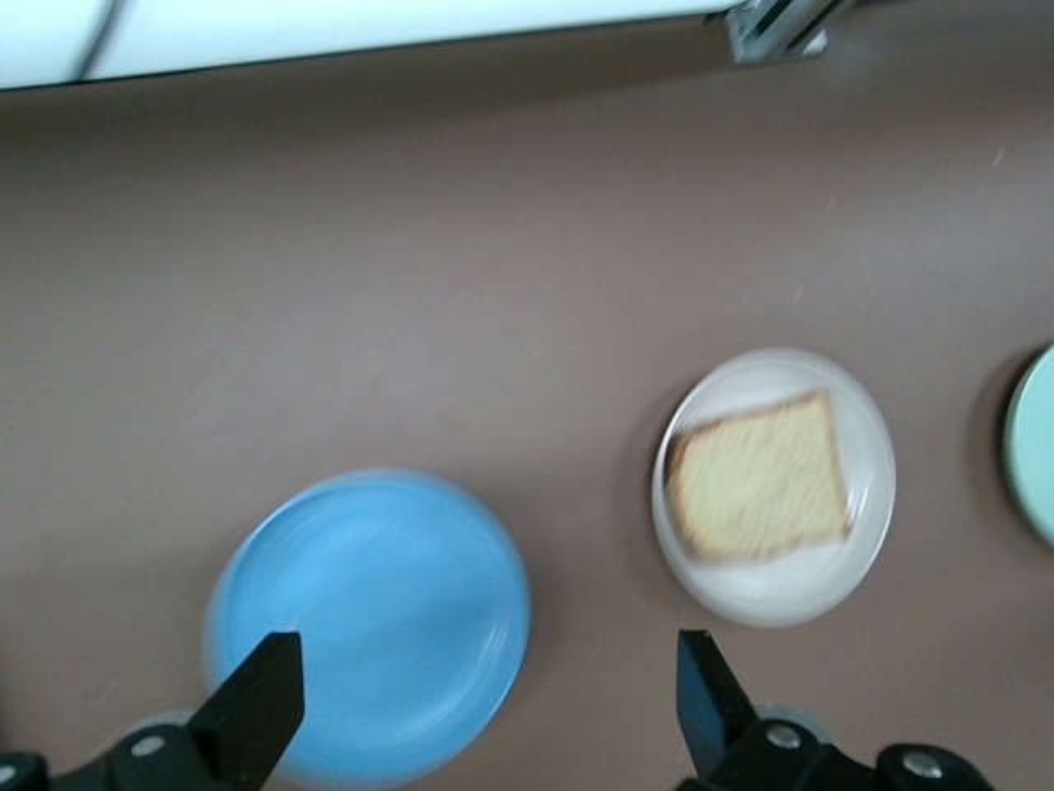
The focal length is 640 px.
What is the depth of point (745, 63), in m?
0.502
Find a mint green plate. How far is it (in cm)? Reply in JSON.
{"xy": [1030, 419], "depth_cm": 52.9}
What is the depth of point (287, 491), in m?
0.428
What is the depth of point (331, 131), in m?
0.439
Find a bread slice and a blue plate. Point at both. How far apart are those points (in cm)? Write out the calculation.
Bread slice: pixel (755, 490), depth ≈ 47.2 cm
Blue plate: pixel (397, 575), depth ≈ 43.2 cm
Gap in the image plane ≈ 26.2 cm
Depth gap = 47.2 - 43.2 = 4.0 cm
Total distance = √(gap in the image plane² + depth gap²) = √(26.2² + 4.0²) = 26.5 cm
